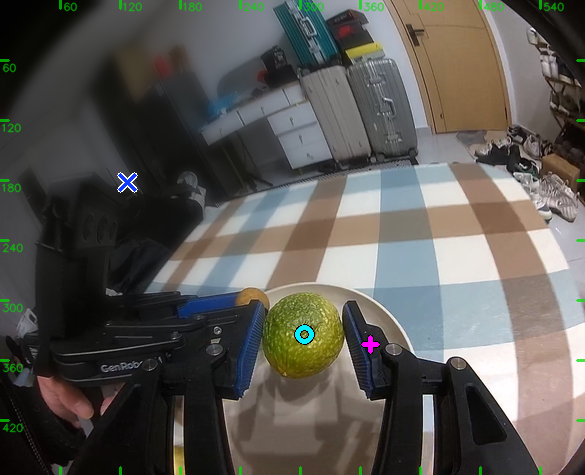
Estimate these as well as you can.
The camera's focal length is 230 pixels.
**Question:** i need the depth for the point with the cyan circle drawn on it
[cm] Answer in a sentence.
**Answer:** The point with the cyan circle drawn on it is at a depth of 10 cm.

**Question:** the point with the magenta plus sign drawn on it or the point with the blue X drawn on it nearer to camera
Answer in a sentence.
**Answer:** Measured from the camera, the closer of the point with the magenta plus sign drawn on it and the point with the blue X drawn on it is the point with the magenta plus sign drawn on it.

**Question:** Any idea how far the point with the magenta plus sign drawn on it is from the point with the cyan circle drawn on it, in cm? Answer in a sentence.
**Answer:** The direct distance between the point with the magenta plus sign drawn on it and the point with the cyan circle drawn on it works out to 3 cm.

